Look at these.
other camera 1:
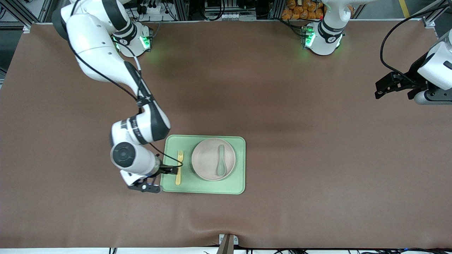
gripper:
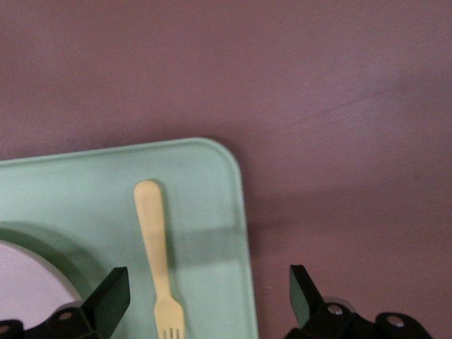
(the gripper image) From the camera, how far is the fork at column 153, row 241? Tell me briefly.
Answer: About 23.3 centimetres.
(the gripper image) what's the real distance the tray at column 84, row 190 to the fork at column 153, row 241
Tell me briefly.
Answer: Just about 7.3 centimetres.
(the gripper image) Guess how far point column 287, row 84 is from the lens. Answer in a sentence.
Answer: Point column 287, row 84 sits about 21.5 centimetres away.
